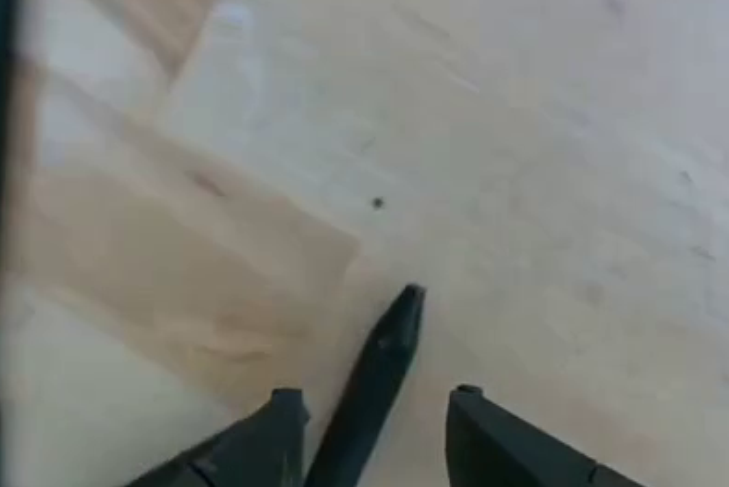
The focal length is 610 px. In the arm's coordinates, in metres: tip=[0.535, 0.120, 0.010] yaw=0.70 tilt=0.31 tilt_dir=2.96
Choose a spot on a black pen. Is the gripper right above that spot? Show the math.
Black pen: at (372, 367)
Going straight down, the gripper lands at: (391, 409)
Error right in the image: about -0.004 m
Error up in the image: about 0.009 m
Image right, in the arm's axes = (cos(yaw), sin(yaw)) = (cos(0.70), sin(0.70)) = (0.765, 0.644)
Image up, in the arm's axes = (-sin(yaw), cos(yaw)) = (-0.644, 0.765)
Move = error right * image right + error up * image up = -0.004 * (0.765, 0.644) + 0.009 * (-0.644, 0.765) = (-0.009, 0.004) m
Target = tip + move = (0.535, 0.120) + (-0.009, 0.004) = (0.526, 0.124) m
Length of the move = sqrt((-0.009)^2 + 0.004^2) = 0.010 m
Lined up (within 0.02 m)? 0.010 < 0.02, so yes
